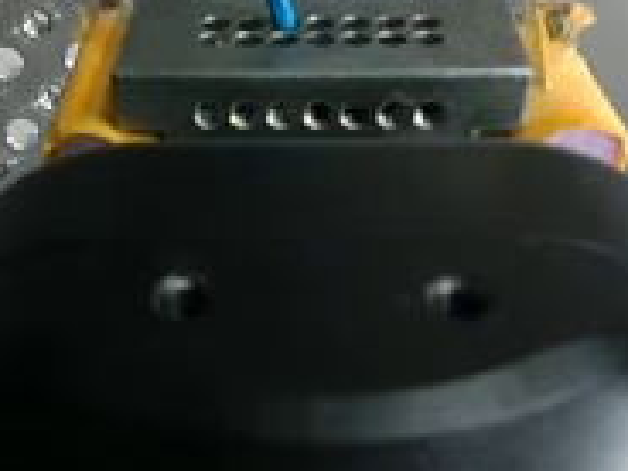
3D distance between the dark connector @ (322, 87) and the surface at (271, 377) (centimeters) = 5
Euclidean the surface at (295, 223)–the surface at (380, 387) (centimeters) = 2
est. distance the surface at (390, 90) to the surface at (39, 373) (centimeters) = 5
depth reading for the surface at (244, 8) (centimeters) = 12
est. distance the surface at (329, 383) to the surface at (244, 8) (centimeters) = 6
